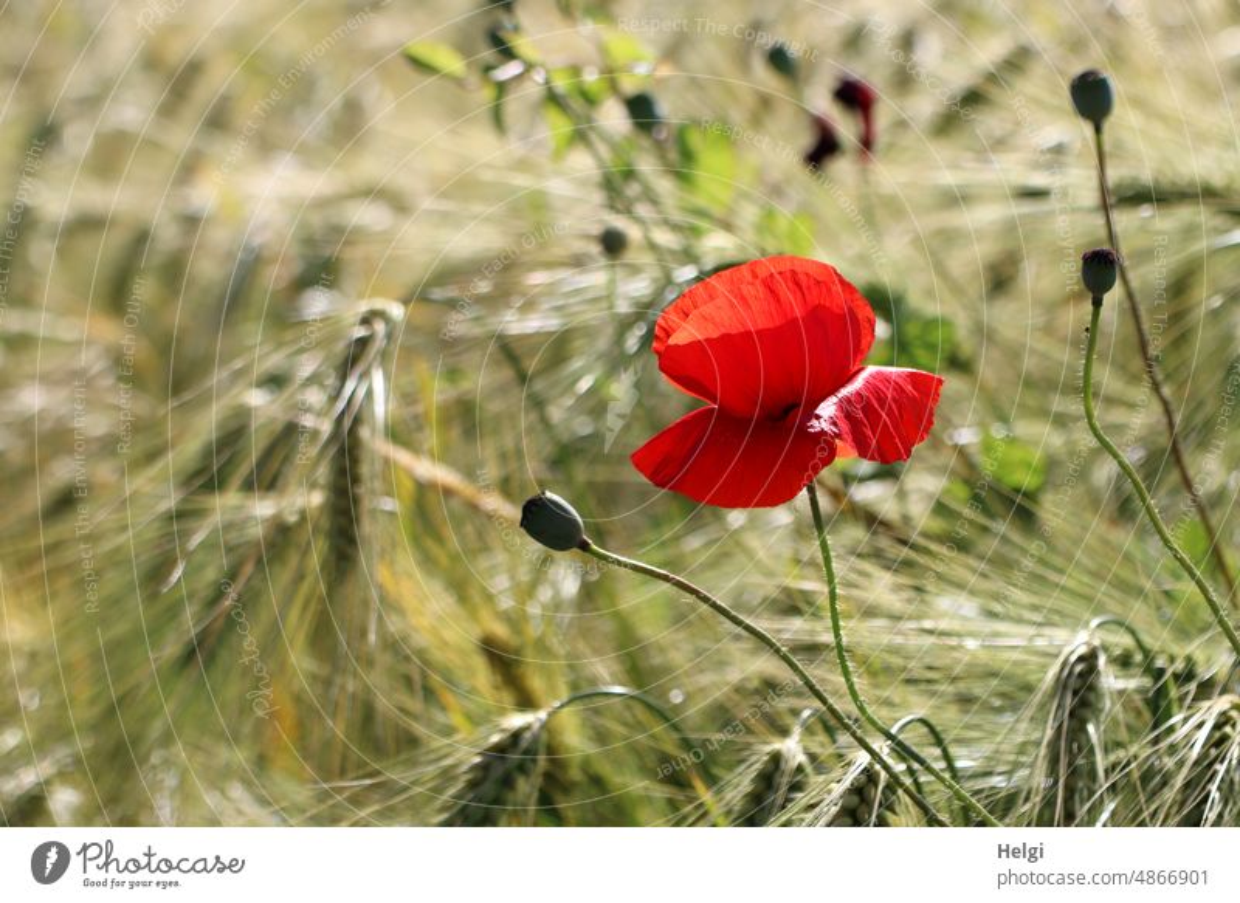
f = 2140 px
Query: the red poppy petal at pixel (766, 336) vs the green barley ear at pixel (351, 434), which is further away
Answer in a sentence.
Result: The green barley ear is the farther one.
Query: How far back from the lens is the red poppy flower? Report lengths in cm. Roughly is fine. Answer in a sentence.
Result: The camera is 50 cm from the red poppy flower.
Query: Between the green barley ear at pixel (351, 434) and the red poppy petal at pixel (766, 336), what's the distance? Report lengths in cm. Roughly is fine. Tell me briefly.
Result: About 18 cm.
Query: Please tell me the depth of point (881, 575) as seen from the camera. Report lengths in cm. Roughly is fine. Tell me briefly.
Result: Estimated at 62 cm.
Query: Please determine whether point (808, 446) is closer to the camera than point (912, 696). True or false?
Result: true
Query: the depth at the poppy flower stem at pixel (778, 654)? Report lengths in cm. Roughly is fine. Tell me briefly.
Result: About 50 cm.
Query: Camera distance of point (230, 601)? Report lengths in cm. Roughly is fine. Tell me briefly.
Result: 62 cm.
